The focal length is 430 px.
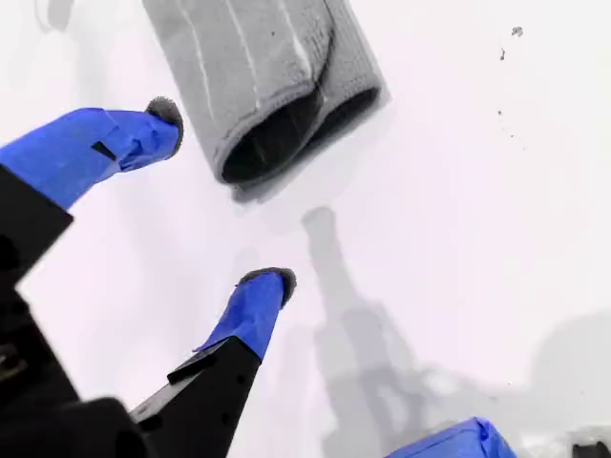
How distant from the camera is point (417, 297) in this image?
16.3 cm

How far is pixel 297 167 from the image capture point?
0.190 metres

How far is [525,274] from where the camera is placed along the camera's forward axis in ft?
0.503

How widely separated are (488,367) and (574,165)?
0.247 feet

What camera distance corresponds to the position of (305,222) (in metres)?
0.185

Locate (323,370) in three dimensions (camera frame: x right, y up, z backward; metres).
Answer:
(0.006, -0.059, -0.179)

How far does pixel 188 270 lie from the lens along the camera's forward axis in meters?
0.210

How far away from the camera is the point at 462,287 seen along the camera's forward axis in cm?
16.0

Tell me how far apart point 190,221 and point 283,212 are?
5.2 cm

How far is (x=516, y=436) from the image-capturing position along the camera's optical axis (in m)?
0.150

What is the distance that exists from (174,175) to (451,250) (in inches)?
5.52

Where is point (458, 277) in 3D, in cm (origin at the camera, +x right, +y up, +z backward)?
(5.6, -1.8, -16.1)

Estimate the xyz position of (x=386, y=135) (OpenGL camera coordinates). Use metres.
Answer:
(0.031, 0.038, -0.175)

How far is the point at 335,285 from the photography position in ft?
0.579

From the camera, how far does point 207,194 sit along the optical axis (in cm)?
21.0

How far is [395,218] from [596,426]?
9.6cm

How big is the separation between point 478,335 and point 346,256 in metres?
0.057

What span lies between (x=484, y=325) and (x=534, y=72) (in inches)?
3.54
